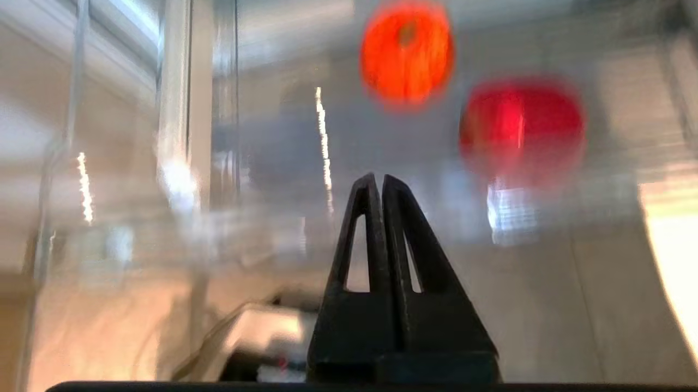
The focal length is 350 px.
Of the spot at pixel [172, 136] and the spot at pixel [353, 24], the one nearer the lens is the spot at pixel [172, 136].
The camera sees the spot at pixel [235, 57] at a depth of 41.2 cm.
The distance between the lens and the spot at pixel [314, 51] is 41.7 cm.
From the lens, the spot at pixel [336, 36] is about 40.1 cm away.
